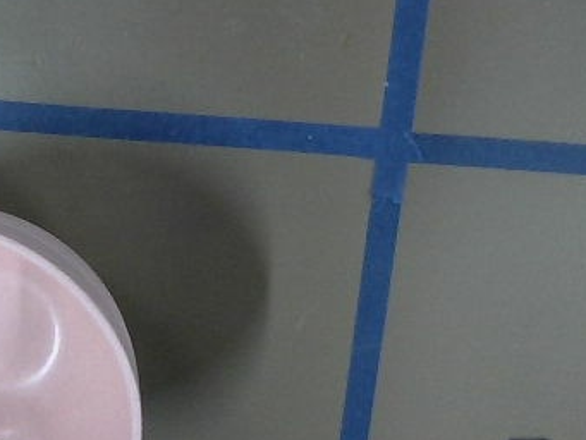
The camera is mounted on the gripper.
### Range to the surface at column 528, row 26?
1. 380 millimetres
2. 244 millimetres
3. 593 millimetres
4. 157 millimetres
2. 244 millimetres

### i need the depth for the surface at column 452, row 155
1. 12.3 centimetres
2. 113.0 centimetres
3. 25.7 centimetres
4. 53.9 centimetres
3. 25.7 centimetres

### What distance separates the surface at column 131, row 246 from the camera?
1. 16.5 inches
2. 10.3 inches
2. 10.3 inches

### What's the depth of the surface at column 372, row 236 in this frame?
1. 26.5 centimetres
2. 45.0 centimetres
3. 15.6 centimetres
1. 26.5 centimetres

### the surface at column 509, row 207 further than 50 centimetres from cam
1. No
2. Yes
1. No

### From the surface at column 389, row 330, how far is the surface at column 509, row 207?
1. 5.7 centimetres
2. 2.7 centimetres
1. 5.7 centimetres

